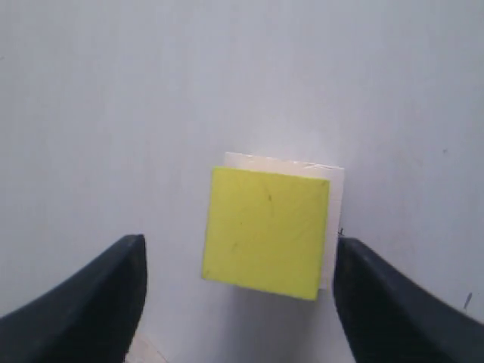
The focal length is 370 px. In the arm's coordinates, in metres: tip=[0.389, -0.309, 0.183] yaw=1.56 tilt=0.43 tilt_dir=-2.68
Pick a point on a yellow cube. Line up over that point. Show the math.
Yellow cube: at (266, 224)
Where the gripper would land: (271, 231)
Error right in the image ≈ -0.002 m
Error up in the image ≈ 0.003 m
Image right, in the arm's axes = (cos(yaw), sin(yaw)) = (cos(1.56), sin(1.56)) = (0.011, 1.000)
Image up, in the arm's axes = (-sin(yaw), cos(yaw)) = (-1.000, 0.011)
Move = error right · image right + error up · image up = -0.002 · (0.011, 1.000) + 0.003 · (-1.000, 0.011) = (-0.003, -0.002) m
Goal = tip + move = (0.389, -0.309) + (-0.003, -0.002) = (0.386, -0.311) m
Length of the move = √((-0.003)² + (-0.002)²) = 0.004 m
Lined up already (within 0.02 m)? 0.004 < 0.02, so yes
